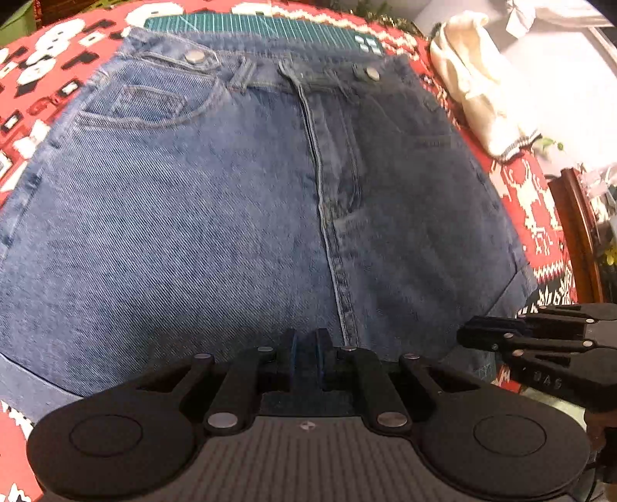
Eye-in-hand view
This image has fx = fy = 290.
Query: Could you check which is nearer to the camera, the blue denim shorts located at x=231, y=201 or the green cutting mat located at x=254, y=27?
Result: the blue denim shorts
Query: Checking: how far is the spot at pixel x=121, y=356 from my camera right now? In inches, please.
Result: 5 in
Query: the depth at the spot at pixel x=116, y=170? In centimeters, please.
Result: 15 cm
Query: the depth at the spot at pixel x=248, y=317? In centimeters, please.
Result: 16 cm
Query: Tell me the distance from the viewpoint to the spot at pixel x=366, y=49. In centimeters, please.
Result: 28 cm
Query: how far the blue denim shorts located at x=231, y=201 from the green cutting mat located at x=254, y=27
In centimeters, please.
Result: 24 cm
